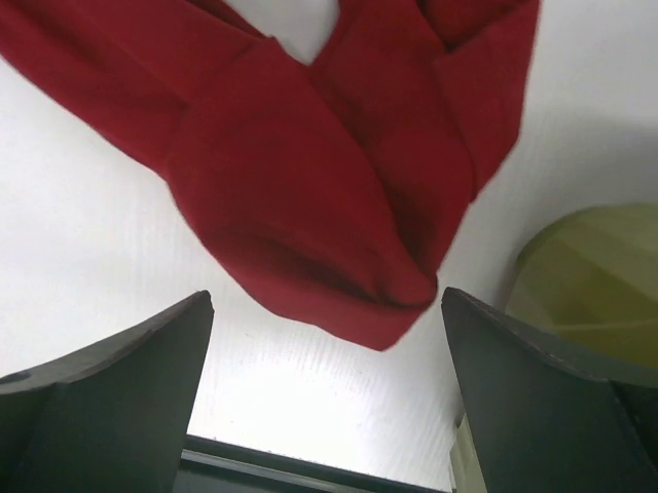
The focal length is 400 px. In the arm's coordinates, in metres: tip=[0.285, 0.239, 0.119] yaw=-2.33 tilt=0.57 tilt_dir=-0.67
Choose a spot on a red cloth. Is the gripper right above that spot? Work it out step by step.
Red cloth: at (327, 177)
Where the gripper would land: (333, 256)
Gap right in the picture ≈ -0.003 m
Gap up in the picture ≈ 0.038 m
Picture right, in the arm's axes = (cos(yaw), sin(yaw)) = (cos(-2.33), sin(-2.33)) = (-0.688, -0.725)
Picture up, in the arm's axes = (-sin(yaw), cos(yaw)) = (0.725, -0.688)
Move = gap right × picture right + gap up × picture up = -0.003 × (-0.688, -0.725) + 0.038 × (0.725, -0.688) = (0.030, -0.024) m
Goal = tip + move = (0.285, 0.239) + (0.030, -0.024) = (0.315, 0.215) m
Length of the move = √(0.030² + (-0.024)²) = 0.038 m
Lined up (within 0.02 m)? 0.038 ≥ 0.02, so no
